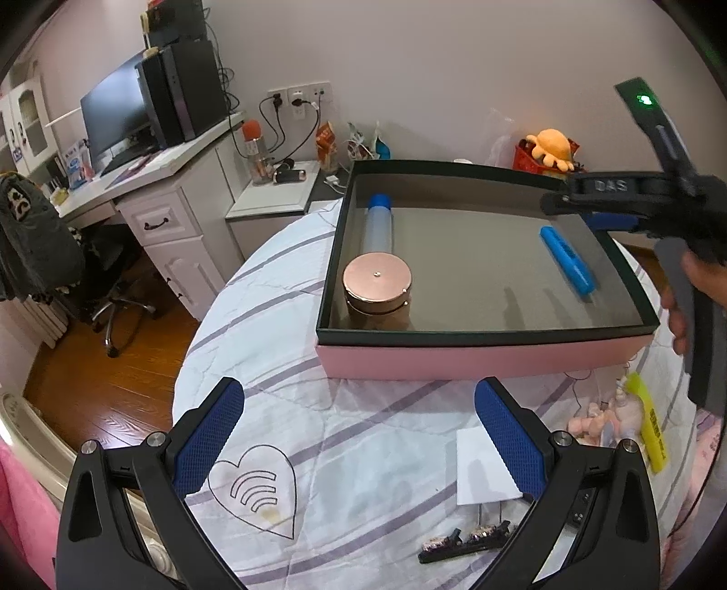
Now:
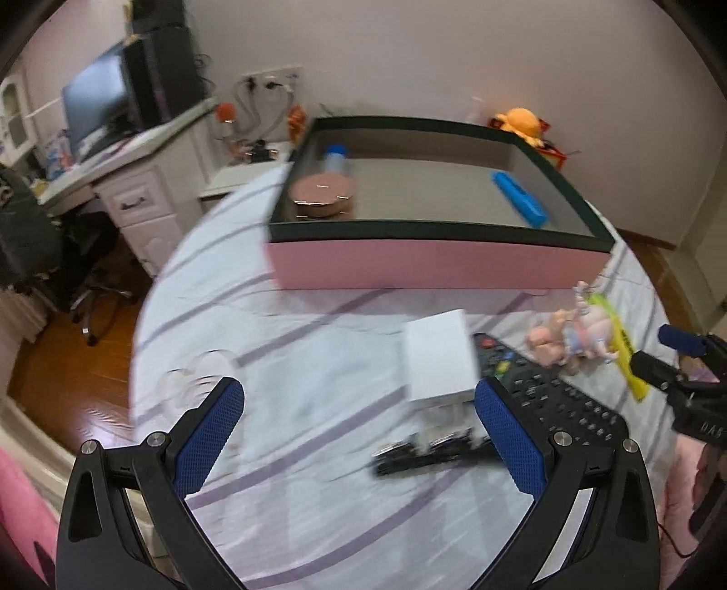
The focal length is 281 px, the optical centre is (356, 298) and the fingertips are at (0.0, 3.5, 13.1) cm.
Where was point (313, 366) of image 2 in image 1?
[366, 466]
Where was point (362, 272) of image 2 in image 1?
[414, 369]
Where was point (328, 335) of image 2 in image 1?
[381, 435]
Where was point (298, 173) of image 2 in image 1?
[345, 241]
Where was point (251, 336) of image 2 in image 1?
[302, 433]
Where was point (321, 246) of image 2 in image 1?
[379, 352]
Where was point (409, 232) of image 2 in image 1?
[463, 341]
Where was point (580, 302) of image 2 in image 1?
[619, 396]
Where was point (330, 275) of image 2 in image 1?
[383, 372]
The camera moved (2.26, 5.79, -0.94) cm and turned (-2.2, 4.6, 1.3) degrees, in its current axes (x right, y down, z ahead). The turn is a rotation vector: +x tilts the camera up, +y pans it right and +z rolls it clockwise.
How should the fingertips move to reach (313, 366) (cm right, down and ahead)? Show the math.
In image 1: (366, 466)
Lens distortion: too large to triangulate
Depth by eye ≈ 16.5 cm
Right of the camera = (x - centre x) * depth / focal length = (313 - 356) * 16.5 / 281 = -2.5 cm
Down from the camera = (y - centre y) * depth / focal length = (366 - 298) * 16.5 / 281 = 4.0 cm
From the fingertips = (right, down, depth) - fingertips = (-2.5, 4.0, 16.5) - (0.0, 3.5, 13.1) = (-2.5, 0.5, 3.4) cm
If I closed now, would that point be between the fingertips? no
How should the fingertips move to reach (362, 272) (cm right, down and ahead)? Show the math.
In image 1: (414, 369)
Lens distortion: small
With the camera's turn undone = (414, 369) rotated by (2.2, -4.6, -1.3) degrees = (392, 356)
Parallax in y = 356 - 272 = 84 px
Pixels from centre = 356 - 298 = 58 px
Depth = (focal length * move down - pixels from centre * move ahead) / parallax = (281 * 5.79 - 58 * (-0.94)) / 84 = (1626.99 - (-54.52)) / 84 = 1681.51 / 84 = 20.0 cm
Right of the camera = (x - centre x) * depth / focal length = (362 - 356) * 20.0 / 281 = 0.4 cm
Down from the camera = (y - centre y) * depth / focal length = (272 - 298) * 20.0 / 281 = -1.9 cm
From the fingertips = (right, down, depth) - fingertips = (0.4, -1.9, 20.0) - (0.0, 3.5, 13.1) = (0.4, -5.4, 6.9) cm
If I closed now, would that point be between the fingertips? no
